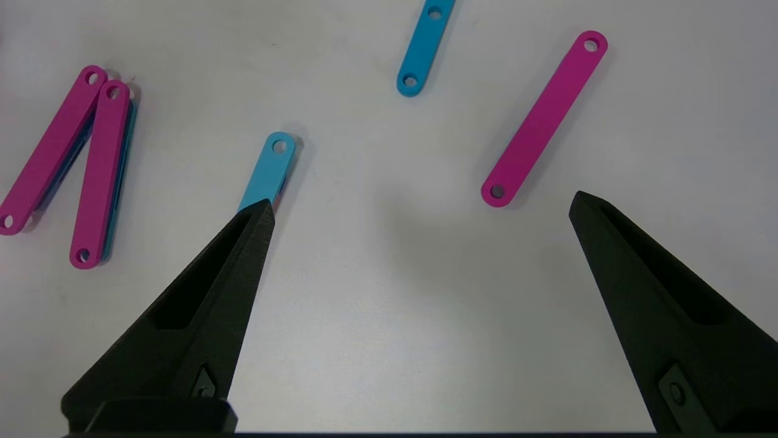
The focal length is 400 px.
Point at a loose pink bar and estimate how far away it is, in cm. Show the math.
Position in the image: (541, 121)
Opposite edges: (489, 205), (598, 33)
Apparent size = sqrt((598 - 489)^2 + (205 - 33)^2) = 204 px
Real size: about 13.0 cm
Distance = focal length * real size / apparent size = 400 * 13.0 / 204 = 25.5 cm
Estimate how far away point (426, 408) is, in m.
0.24
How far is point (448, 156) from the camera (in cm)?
25.8
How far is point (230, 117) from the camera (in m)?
0.27
